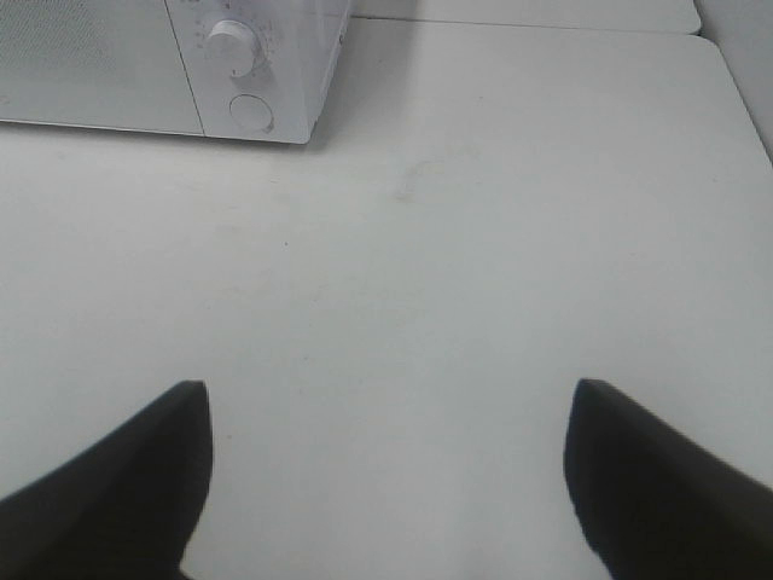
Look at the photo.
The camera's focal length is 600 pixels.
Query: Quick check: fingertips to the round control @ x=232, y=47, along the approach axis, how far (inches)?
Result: 14 inches.
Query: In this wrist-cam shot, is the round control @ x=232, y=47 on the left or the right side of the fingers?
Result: Left.
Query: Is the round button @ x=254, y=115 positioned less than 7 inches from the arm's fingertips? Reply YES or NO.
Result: NO.
